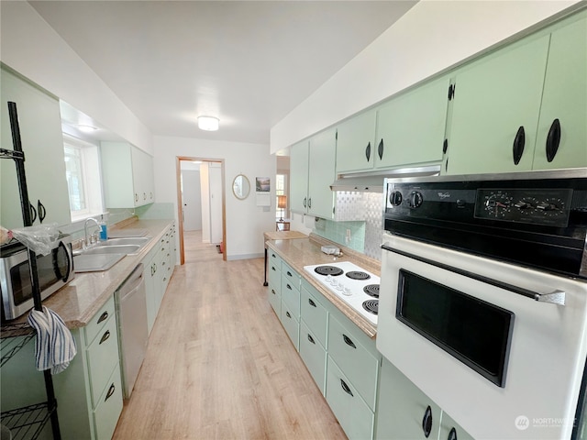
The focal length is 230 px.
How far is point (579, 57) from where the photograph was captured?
0.69 metres

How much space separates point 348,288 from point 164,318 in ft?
7.74

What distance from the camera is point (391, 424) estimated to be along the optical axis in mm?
1070

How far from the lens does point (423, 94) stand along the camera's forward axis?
118 centimetres

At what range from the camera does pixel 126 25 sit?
1.39m

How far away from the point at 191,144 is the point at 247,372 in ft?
13.3

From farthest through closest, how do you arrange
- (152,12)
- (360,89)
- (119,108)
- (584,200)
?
1. (119,108)
2. (360,89)
3. (152,12)
4. (584,200)

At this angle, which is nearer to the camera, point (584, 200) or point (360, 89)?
point (584, 200)

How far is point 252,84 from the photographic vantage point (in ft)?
7.09

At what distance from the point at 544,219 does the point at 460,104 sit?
69 cm

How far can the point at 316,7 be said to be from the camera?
4.02 feet

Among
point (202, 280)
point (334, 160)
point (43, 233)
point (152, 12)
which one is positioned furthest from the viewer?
point (202, 280)

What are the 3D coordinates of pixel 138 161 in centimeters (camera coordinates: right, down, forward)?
(-224, -85, 341)

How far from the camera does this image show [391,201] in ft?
3.15

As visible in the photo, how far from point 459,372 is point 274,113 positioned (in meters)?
2.95

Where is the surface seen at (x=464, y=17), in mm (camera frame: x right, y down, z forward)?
(715, -845, 981)

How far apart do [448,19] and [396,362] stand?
1486 mm

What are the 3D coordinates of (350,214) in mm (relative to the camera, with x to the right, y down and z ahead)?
(511, -53, 2092)

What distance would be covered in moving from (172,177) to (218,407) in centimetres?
392

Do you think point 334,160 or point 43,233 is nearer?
point 43,233

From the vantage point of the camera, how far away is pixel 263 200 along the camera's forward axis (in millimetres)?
5082

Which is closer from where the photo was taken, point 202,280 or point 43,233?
point 43,233

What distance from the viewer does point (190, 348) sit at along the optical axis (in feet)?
7.51
